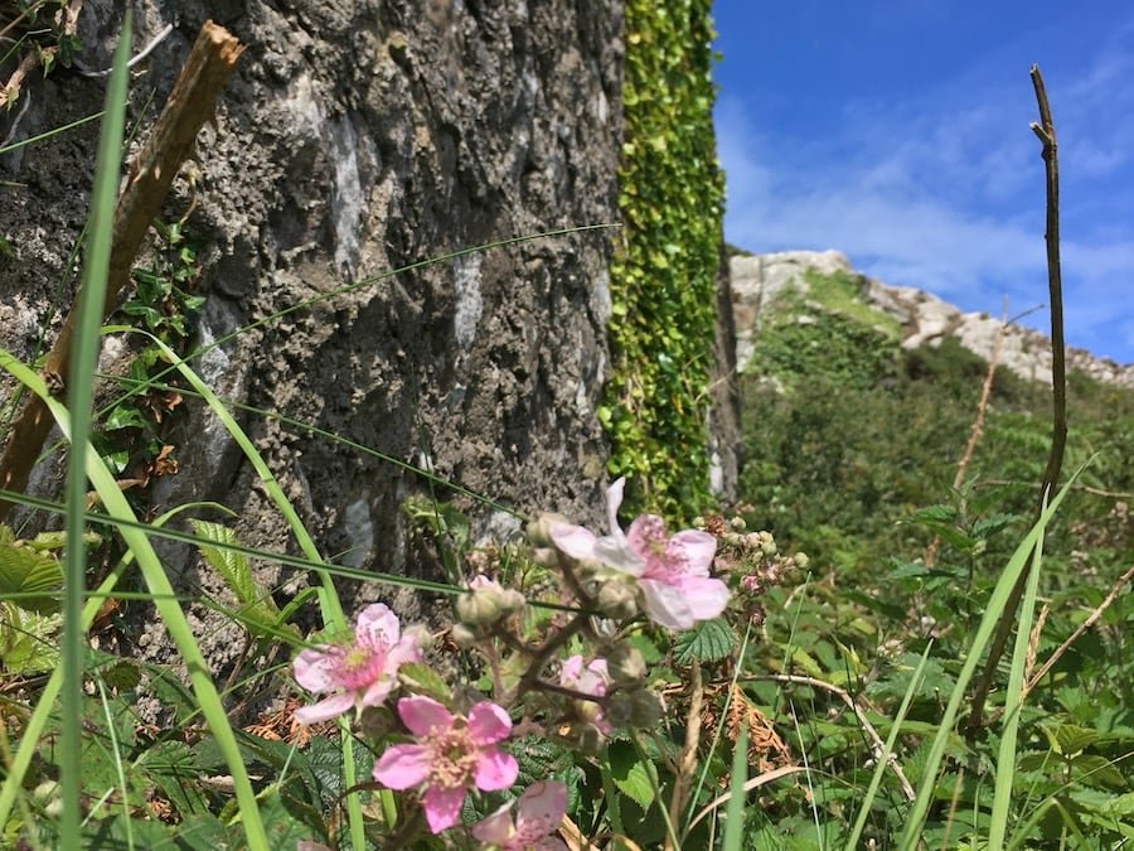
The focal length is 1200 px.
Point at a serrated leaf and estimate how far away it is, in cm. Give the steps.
Position in the image: (237, 576)
Endpoints: (200, 520), (271, 633)
Size in pixels = sqrt((271 - 200)^2 + (633 - 520)^2) = 133 px
True size ≈ 4.0 cm
Depth = focal length * true size / size in pixels = 1200 * 4.0 / 133 = 36.1 cm
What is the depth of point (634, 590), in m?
0.262
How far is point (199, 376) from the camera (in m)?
0.472
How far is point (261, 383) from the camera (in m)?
0.508
